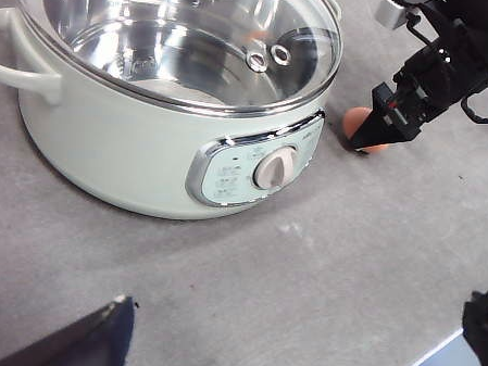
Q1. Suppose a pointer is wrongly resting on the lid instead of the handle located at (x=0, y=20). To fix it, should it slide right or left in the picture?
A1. Left.

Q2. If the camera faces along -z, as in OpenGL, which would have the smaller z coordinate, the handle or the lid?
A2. The lid.

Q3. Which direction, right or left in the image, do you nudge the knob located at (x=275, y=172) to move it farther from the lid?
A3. Right.

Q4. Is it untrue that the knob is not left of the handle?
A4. No.

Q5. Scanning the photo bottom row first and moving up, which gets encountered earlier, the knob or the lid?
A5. The knob.

